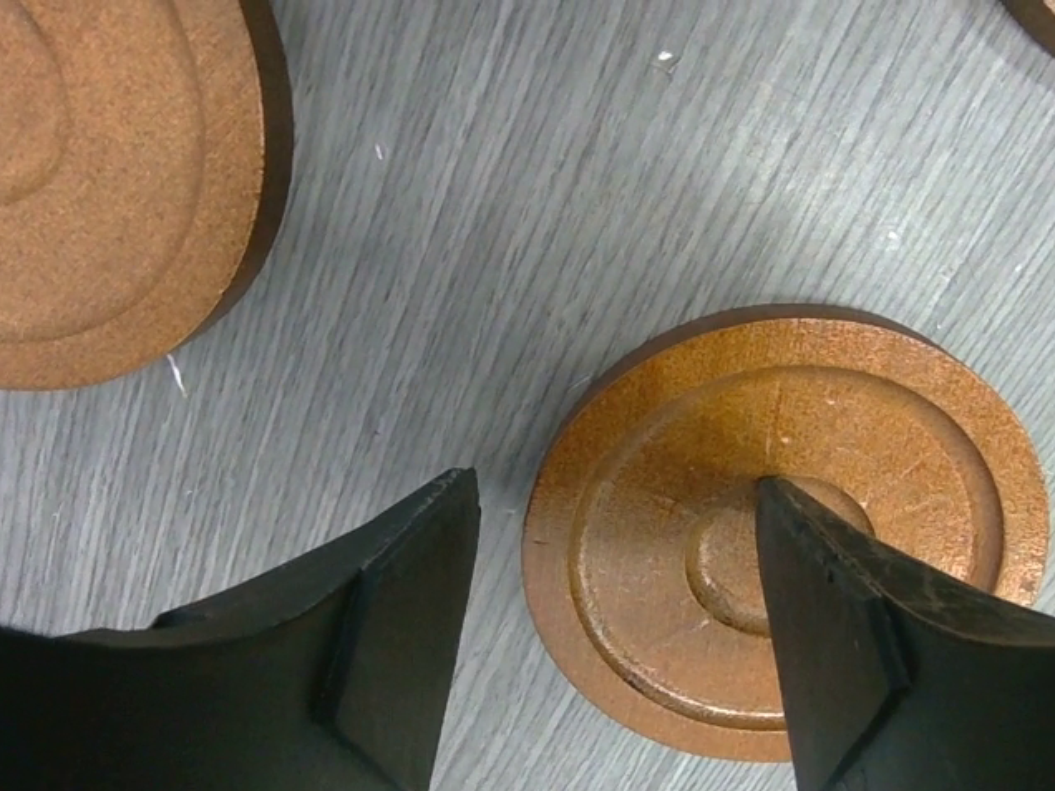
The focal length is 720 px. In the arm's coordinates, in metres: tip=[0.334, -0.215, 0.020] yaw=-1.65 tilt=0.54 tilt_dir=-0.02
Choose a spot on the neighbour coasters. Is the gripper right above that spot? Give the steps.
Neighbour coasters: at (75, 184)
Spot straight below the gripper: (614, 488)
Gap right in the picture ≈ -0.094 m
Gap up in the picture ≈ 0.062 m
Picture right, in the arm's axes = (cos(yaw), sin(yaw)) = (cos(-1.65), sin(-1.65)) = (-0.079, -0.997)
Picture up, in the arm's axes = (-sin(yaw), cos(yaw)) = (0.997, -0.079)
Move = gap right · picture right + gap up · picture up = -0.094 · (-0.079, -0.997) + 0.062 · (0.997, -0.079) = (0.069, 0.089) m
Goal = tip + move = (0.334, -0.215) + (0.069, 0.089) = (0.403, -0.126) m
Distance to move = √(0.069² + 0.089²) = 0.113 m
Lined up (within 0.02 m)? 0.113 ≥ 0.02, so no
